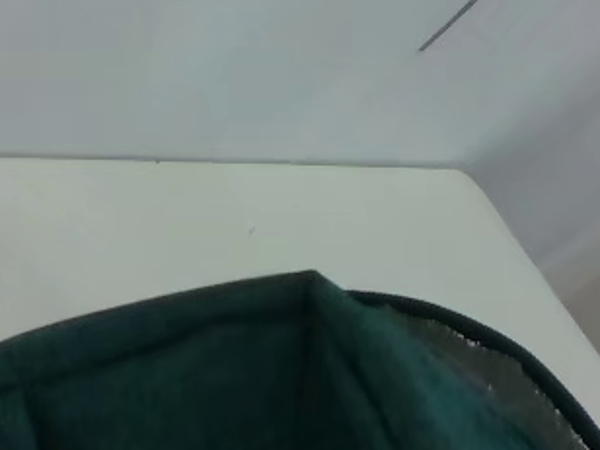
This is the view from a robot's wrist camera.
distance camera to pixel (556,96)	0.869 meters
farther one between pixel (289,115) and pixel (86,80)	pixel (289,115)
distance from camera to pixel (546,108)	0.886 meters
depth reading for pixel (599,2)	0.748 meters
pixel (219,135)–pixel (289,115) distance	0.047 meters
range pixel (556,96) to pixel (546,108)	0.019 meters
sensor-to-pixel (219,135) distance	0.632 meters
